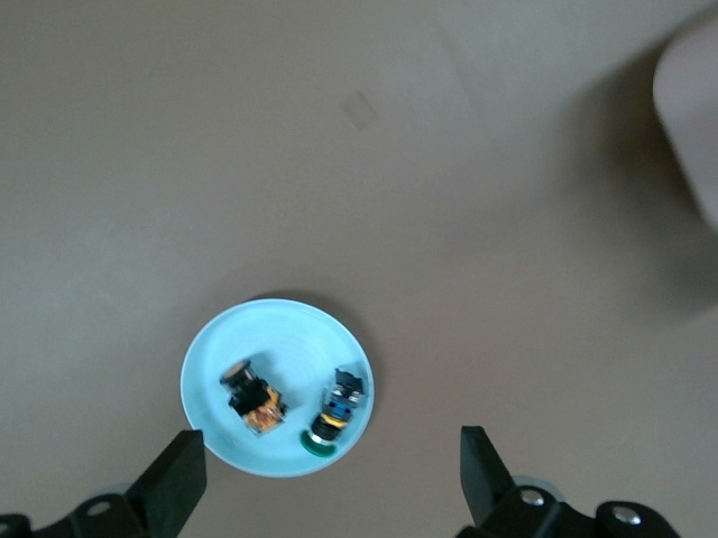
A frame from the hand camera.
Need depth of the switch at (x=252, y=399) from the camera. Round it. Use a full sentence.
The depth of the switch at (x=252, y=399) is 41 centimetres.
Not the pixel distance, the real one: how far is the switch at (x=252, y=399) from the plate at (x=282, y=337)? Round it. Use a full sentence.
Going straight from the switch at (x=252, y=399) to the plate at (x=282, y=337) covers 6 centimetres.
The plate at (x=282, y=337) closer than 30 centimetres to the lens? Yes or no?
No.
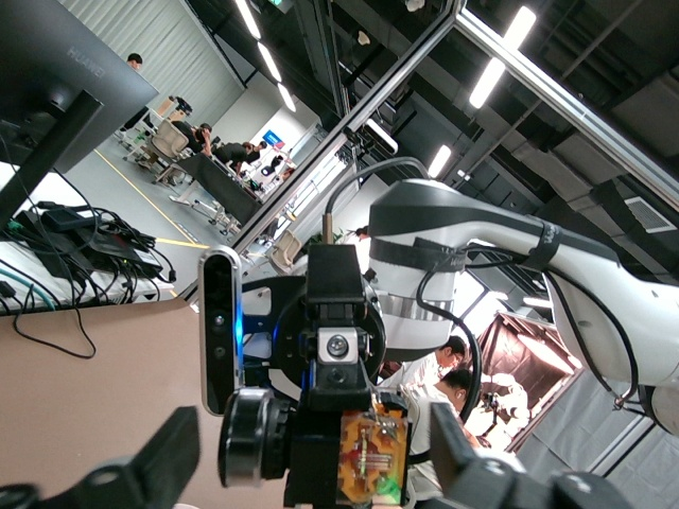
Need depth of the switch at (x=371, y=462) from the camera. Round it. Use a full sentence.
The depth of the switch at (x=371, y=462) is 16 centimetres.
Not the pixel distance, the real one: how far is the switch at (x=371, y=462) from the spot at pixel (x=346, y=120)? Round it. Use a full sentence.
Going straight from the switch at (x=371, y=462) to the spot at pixel (x=346, y=120) covers 115 centimetres.
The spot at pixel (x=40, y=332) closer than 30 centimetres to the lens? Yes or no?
No.
